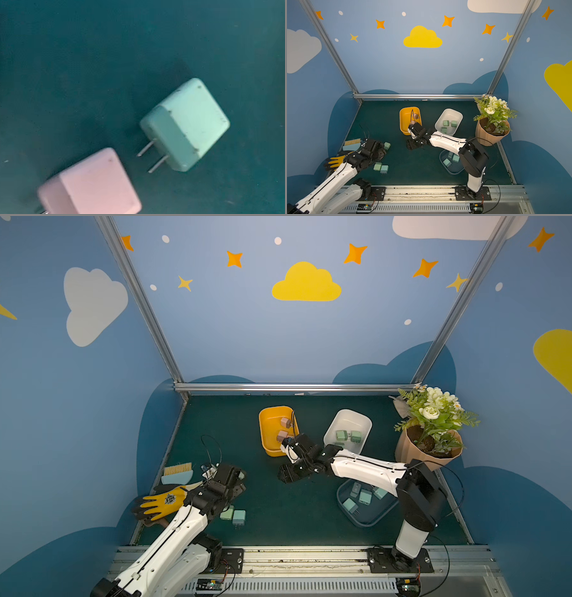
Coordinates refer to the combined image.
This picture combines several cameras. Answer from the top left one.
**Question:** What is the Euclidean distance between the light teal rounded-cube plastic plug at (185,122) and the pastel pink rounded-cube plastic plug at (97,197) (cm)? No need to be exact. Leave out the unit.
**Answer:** 7

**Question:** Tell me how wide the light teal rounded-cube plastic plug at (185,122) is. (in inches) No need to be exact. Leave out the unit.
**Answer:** 2

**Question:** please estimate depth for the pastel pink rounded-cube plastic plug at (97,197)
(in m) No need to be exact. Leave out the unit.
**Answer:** 0.15

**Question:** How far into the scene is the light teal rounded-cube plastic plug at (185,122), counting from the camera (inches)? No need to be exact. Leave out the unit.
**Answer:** 7

